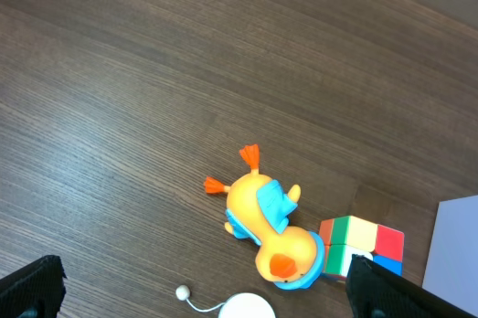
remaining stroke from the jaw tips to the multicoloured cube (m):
0.12
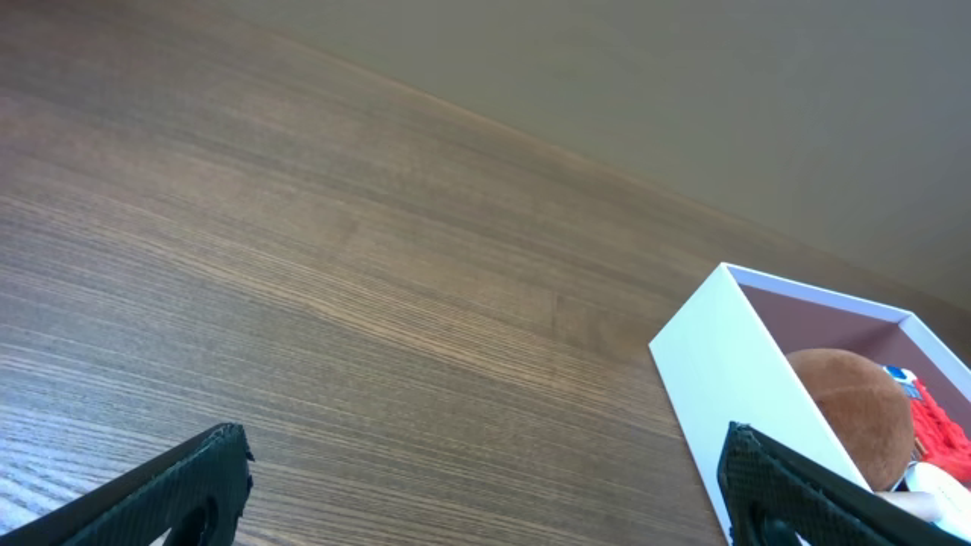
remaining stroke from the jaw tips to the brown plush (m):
0.16
